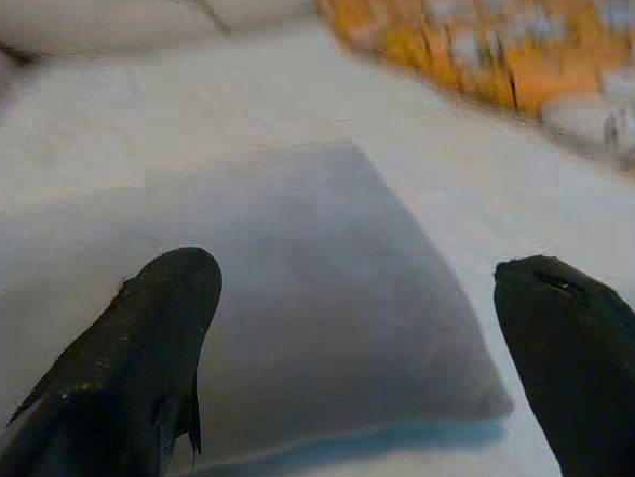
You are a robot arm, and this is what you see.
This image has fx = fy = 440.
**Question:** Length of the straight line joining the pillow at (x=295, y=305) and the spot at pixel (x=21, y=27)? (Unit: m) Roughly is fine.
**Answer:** Approx. 0.96 m.

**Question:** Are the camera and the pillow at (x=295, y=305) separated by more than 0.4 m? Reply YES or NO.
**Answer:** NO.

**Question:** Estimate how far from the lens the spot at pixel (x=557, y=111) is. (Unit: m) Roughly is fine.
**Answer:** Approx. 0.58 m.

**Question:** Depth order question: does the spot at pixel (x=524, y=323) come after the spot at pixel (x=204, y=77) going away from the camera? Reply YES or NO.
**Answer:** NO.

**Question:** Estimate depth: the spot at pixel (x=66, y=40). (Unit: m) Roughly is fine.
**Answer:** Approx. 0.91 m.

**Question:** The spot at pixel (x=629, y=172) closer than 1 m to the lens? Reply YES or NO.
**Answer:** YES.

